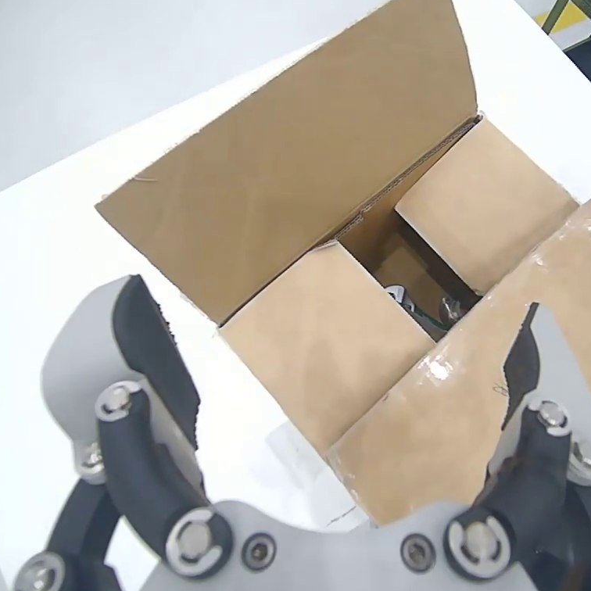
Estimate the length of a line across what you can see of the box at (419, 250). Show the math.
Physical span ≈ 31.0 cm
Opposite edges: (250, 369), (539, 168)
Span in pixels = sqrt((539 - 250)^2 + (369 - 168)^2) = 352 px
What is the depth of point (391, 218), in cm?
38.9
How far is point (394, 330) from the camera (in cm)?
29.5
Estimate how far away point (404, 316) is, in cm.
29.8
